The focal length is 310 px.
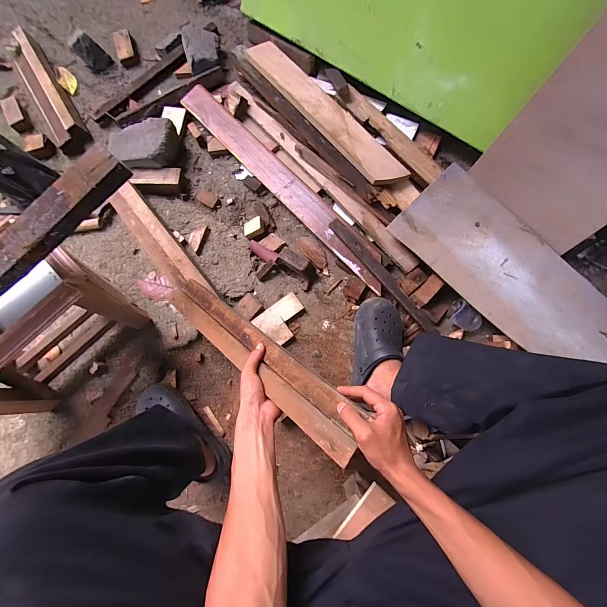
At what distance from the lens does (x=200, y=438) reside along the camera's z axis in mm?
703

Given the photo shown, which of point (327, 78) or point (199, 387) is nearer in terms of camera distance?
point (199, 387)

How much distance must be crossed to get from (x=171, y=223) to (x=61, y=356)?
0.468 m

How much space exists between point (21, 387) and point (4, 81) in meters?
1.178

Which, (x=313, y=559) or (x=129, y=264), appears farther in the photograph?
(x=129, y=264)

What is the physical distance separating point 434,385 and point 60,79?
5.087 ft

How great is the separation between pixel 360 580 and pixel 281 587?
0.327 ft

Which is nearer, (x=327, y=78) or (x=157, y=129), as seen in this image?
(x=157, y=129)

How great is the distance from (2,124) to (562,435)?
1.718 meters

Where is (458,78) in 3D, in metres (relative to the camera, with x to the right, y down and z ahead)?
(0.405, -0.589, 0.816)

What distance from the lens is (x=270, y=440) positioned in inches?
18.39

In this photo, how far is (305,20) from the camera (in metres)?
0.933

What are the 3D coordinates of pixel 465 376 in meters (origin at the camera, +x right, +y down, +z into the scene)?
(0.286, 0.129, 0.552)

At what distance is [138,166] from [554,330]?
48.14 inches

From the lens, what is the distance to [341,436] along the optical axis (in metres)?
0.433

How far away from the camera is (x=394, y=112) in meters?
0.949

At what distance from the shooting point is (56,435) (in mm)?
795

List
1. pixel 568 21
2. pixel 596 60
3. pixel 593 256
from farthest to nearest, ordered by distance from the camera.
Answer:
pixel 593 256 > pixel 568 21 > pixel 596 60

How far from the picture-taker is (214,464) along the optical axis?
28.58 inches

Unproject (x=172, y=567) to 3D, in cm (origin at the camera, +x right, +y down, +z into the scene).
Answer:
(-14.1, 28.4, 33.6)

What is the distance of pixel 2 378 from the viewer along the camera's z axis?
0.695m

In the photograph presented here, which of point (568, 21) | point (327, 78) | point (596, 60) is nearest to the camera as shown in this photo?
point (596, 60)

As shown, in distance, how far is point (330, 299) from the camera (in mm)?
855
